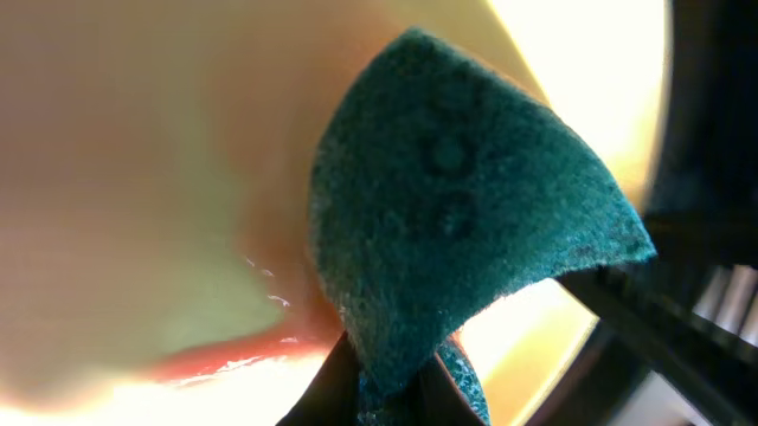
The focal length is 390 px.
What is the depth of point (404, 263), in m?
0.084
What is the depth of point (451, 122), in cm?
8.3
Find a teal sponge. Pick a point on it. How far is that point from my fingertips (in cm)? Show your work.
Where the fingertips would meet: pixel (377, 350), depth ≈ 9.5 cm
Teal sponge: pixel (461, 202), depth ≈ 8.3 cm
Forward = object depth - fingertip depth = 8.3 - 9.5 = -1.2 cm
Right of the fingertips ≈ 1.8 cm
Down from the fingertips ≈ -3.6 cm
Straight-line distance = sqrt(forward^2 + right^2 + down^2) = sqrt((-1.2)^2 + 1.8^2 + (-3.6)^2) = 4.2 cm
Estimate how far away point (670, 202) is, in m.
0.155
